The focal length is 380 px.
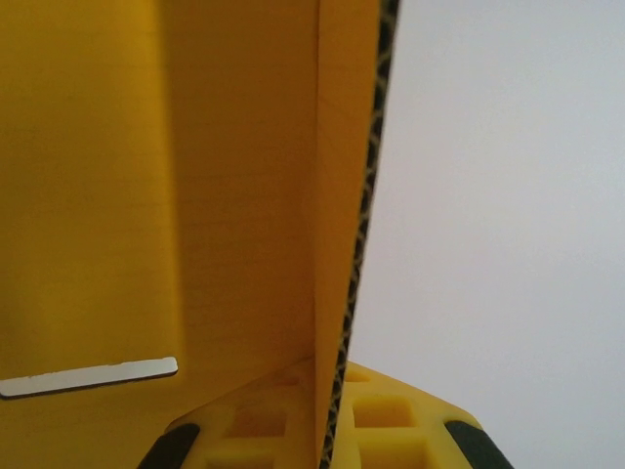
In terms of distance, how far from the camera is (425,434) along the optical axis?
2.34 inches

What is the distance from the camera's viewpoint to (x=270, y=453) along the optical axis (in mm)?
57

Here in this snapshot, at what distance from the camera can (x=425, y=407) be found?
6.7 cm

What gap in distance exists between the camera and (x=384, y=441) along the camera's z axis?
0.195 ft

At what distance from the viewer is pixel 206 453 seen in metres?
0.056

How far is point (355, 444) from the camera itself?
0.191ft

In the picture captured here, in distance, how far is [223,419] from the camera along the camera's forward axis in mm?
65

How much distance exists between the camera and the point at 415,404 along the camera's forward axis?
6.9cm
